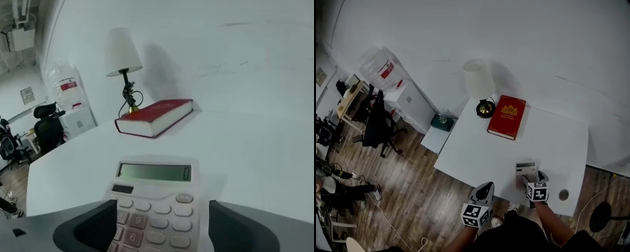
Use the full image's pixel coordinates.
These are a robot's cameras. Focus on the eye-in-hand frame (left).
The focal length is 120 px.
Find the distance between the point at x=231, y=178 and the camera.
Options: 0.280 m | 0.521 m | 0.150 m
0.150 m
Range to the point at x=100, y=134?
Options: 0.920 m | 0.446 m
0.446 m
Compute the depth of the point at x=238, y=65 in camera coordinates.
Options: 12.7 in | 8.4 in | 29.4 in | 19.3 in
12.7 in
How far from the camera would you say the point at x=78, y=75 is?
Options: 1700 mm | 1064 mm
1064 mm
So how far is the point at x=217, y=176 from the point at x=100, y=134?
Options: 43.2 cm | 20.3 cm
43.2 cm
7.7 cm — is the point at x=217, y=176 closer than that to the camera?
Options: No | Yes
No
